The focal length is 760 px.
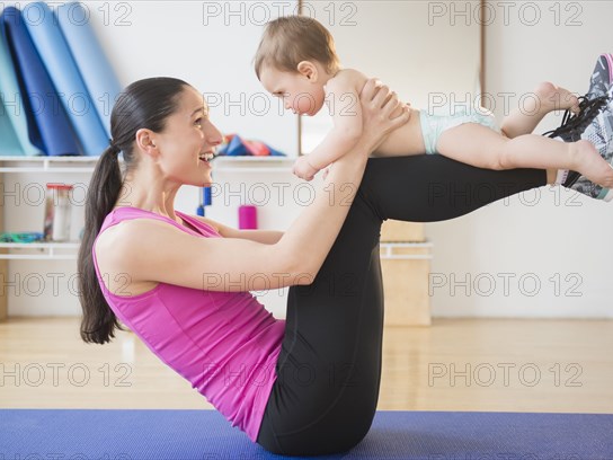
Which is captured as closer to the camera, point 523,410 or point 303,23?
point 303,23

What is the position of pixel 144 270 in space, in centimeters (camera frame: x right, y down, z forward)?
(-33, 8, 155)

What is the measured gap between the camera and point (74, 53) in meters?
4.12

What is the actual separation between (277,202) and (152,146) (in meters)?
2.72

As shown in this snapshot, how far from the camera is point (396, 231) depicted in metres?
4.12

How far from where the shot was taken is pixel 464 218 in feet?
14.3

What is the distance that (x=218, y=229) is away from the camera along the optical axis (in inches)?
81.6

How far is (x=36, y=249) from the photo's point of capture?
175 inches

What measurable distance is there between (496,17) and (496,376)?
2.19m

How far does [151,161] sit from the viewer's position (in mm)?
1710

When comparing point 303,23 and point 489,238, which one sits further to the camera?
point 489,238

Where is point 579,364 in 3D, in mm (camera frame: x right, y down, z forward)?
(1154, 569, 3191)

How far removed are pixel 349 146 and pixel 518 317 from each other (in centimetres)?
302

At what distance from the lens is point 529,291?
4.31 m

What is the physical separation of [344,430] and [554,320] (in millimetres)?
2900

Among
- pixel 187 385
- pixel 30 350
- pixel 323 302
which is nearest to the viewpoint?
pixel 323 302

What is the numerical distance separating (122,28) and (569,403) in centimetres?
316

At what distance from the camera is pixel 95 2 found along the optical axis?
14.3 feet

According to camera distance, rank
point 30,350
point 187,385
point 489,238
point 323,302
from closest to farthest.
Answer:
point 323,302, point 187,385, point 30,350, point 489,238

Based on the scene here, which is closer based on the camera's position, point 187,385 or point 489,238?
point 187,385

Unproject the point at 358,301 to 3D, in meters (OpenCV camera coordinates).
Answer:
(0.11, 0.15, 1.59)

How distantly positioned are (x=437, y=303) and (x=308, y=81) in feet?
9.02

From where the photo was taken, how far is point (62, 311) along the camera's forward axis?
14.7 ft
